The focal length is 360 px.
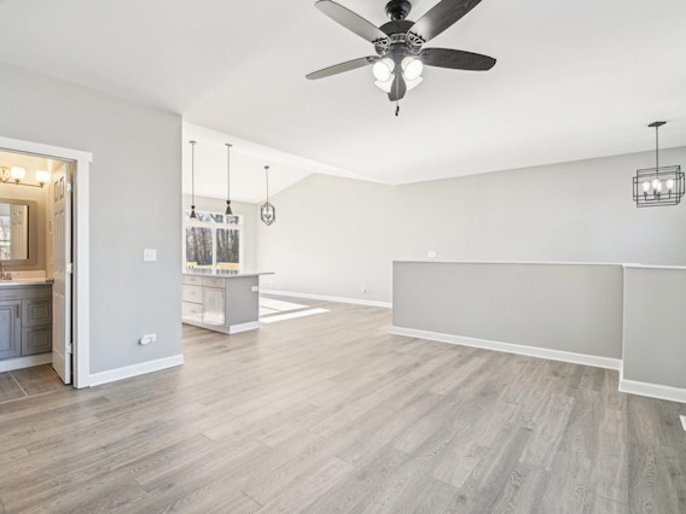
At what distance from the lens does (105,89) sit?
11.2 feet

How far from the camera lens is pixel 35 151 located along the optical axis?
10.2 feet

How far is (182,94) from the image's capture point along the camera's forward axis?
11.6 feet

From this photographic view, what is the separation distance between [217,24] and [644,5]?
2.81 metres

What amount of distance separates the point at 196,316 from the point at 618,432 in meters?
5.69

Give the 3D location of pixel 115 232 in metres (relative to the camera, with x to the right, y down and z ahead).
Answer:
(-2.23, -0.24, 3.58)

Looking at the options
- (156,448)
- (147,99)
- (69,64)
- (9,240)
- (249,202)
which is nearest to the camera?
(156,448)

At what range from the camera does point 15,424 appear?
8.75 feet

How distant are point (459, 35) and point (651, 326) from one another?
3.02 m

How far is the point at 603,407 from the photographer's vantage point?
2.97 m

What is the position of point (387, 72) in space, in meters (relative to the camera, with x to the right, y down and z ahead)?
(0.29, -1.22, 2.39)

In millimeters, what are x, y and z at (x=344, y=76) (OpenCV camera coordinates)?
(18, -1633, 3275)

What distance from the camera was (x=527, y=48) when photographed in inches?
110

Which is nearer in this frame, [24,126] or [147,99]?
[24,126]

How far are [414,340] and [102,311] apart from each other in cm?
378

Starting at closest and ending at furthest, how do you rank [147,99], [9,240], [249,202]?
1. [147,99]
2. [9,240]
3. [249,202]

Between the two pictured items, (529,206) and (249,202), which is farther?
(249,202)

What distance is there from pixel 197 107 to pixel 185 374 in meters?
2.80

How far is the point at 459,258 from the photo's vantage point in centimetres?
728

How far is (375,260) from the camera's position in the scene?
337 inches

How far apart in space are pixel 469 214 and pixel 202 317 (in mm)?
5321

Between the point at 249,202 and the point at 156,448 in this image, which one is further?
the point at 249,202

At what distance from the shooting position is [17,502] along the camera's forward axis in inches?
72.3
